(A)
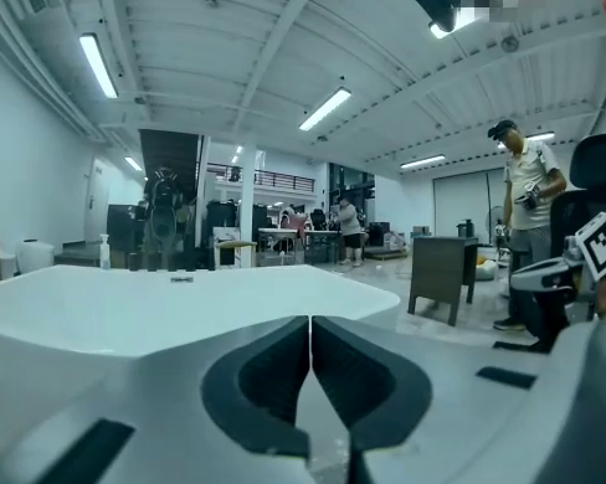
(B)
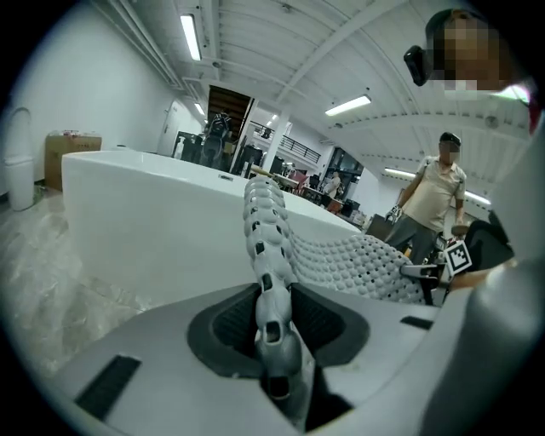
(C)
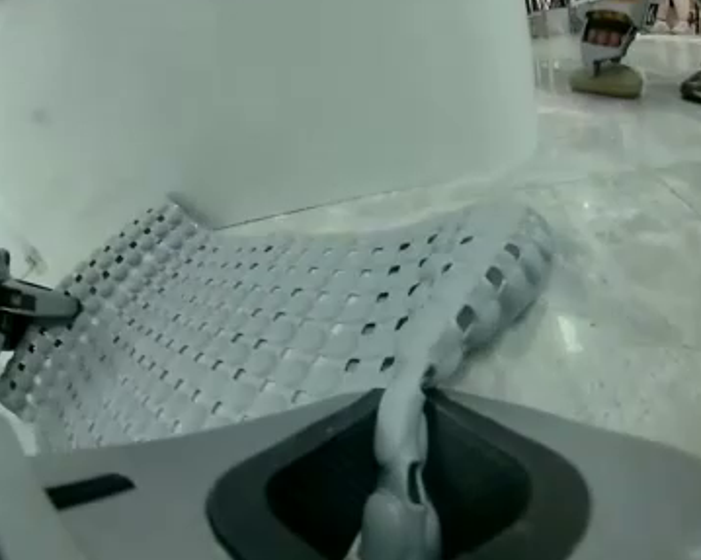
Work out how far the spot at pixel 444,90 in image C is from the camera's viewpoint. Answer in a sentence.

From where the picture was taken, the spot at pixel 444,90 in image C is about 0.25 metres away.

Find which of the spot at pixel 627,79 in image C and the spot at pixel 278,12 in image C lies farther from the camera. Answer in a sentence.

Of the spot at pixel 627,79 in image C and the spot at pixel 278,12 in image C, the more remote from the camera is the spot at pixel 627,79 in image C.

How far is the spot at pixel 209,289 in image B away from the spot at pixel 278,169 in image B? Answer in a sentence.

In the real scene, the spot at pixel 209,289 in image B and the spot at pixel 278,169 in image B are separated by 3.81 metres, point to point.

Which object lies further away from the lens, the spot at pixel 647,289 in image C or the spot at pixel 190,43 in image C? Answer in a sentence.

Between the spot at pixel 647,289 in image C and the spot at pixel 190,43 in image C, the one lying at greater depth is the spot at pixel 190,43 in image C.

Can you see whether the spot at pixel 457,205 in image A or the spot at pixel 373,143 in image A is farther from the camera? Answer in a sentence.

Depth comparison of the spot at pixel 457,205 in image A and the spot at pixel 373,143 in image A: the farther is the spot at pixel 457,205 in image A.

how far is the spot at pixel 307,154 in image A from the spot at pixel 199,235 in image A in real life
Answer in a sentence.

The distance from the spot at pixel 199,235 in image A to the spot at pixel 307,154 in image A is 2.94 metres.

